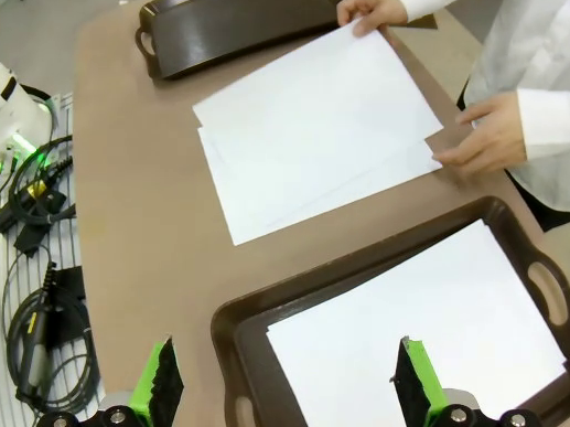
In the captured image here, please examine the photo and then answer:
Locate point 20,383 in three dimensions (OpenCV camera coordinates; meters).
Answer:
(-0.453, 0.285, 0.528)

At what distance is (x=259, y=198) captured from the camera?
0.52 meters

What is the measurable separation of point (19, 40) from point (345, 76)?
10.442ft

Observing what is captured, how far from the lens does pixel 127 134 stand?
2.006ft

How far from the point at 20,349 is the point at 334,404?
1.961 ft

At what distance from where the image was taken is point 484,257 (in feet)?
1.45

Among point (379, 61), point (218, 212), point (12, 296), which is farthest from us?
point (12, 296)

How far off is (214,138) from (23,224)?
498mm

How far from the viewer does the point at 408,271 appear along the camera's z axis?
44.6 cm

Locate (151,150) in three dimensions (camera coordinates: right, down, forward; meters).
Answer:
(-0.206, -0.098, 0.588)

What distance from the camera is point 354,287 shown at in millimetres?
446

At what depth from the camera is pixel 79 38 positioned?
0.78 m

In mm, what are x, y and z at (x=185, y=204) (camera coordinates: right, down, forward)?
(-136, -13, 535)

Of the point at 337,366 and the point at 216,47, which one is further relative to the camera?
the point at 216,47

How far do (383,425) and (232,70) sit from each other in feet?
1.89

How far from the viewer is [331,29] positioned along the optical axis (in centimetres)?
66.0

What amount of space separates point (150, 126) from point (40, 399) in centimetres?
50.5

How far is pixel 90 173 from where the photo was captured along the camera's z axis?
1.922 ft

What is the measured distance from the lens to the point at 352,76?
58.3 cm

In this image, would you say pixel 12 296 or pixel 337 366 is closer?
pixel 337 366

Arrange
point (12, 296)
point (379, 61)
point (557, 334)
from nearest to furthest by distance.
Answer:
point (557, 334)
point (379, 61)
point (12, 296)

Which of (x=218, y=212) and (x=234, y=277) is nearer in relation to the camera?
(x=234, y=277)

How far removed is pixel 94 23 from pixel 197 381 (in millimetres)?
829
